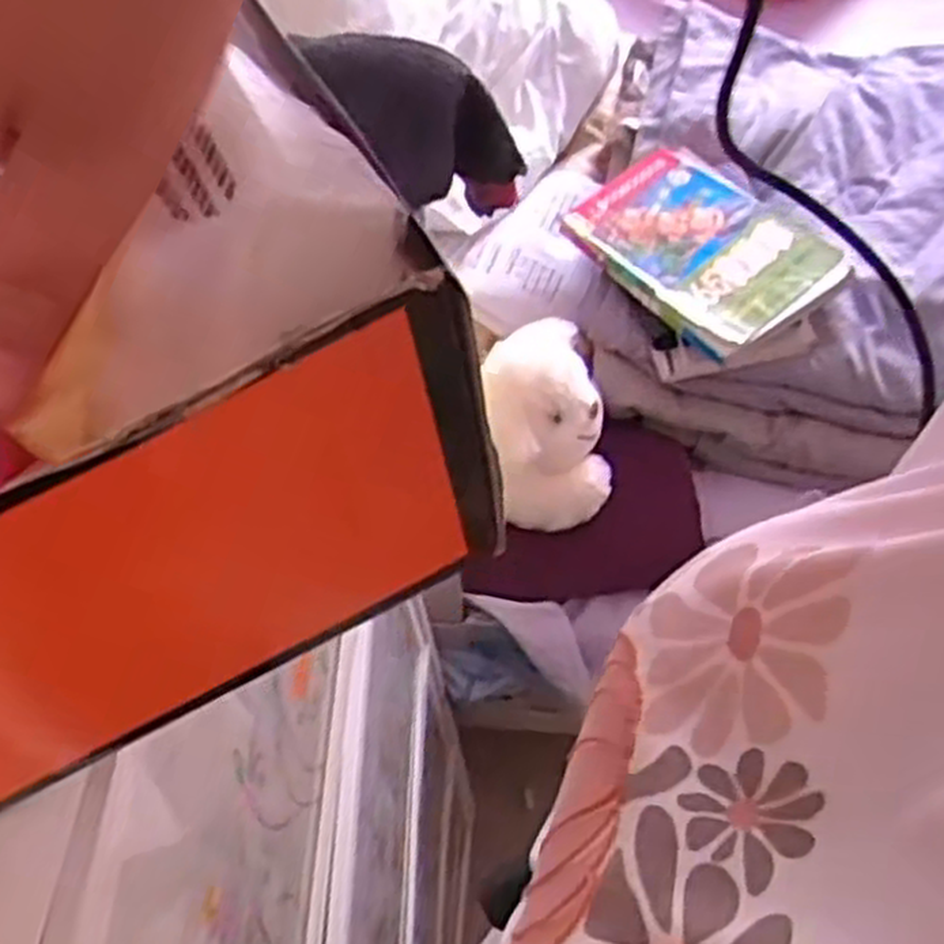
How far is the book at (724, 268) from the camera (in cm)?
97.3
